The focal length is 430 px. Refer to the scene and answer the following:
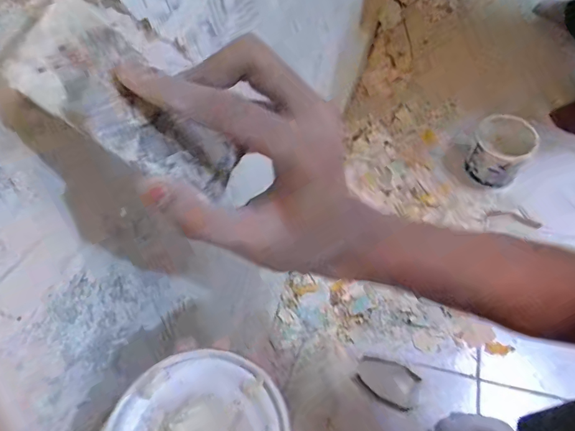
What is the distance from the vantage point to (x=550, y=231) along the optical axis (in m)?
0.844

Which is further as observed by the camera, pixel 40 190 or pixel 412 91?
pixel 412 91

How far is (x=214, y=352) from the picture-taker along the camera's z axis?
28.0 centimetres

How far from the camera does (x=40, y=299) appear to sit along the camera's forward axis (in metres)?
0.216

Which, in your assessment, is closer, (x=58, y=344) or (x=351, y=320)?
(x=58, y=344)

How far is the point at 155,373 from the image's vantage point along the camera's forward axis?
273 mm

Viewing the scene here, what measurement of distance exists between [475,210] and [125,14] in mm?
786

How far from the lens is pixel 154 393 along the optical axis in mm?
266

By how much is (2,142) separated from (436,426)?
699mm

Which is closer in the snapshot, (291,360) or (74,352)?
(74,352)

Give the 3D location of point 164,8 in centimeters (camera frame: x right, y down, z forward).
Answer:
(-7.2, -12.2, 25.1)

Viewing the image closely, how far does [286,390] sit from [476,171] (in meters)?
0.569

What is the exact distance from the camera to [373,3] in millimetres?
1018

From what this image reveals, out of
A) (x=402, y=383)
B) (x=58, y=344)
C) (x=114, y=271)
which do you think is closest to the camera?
(x=58, y=344)

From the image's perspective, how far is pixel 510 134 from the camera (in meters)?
0.855

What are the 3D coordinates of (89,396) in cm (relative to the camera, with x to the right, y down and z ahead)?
(-13.0, 11.8, 28.3)

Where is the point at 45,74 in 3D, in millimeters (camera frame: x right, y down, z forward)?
(-86, -50, 153)

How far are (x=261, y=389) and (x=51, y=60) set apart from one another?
20.8 cm

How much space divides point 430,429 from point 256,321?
319 mm

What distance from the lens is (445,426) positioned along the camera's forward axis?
2.177 feet

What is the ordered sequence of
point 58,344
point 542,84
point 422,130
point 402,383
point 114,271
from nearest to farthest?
point 58,344
point 114,271
point 402,383
point 422,130
point 542,84

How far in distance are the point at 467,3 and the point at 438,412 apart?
1.108 meters

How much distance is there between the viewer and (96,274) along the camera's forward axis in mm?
256
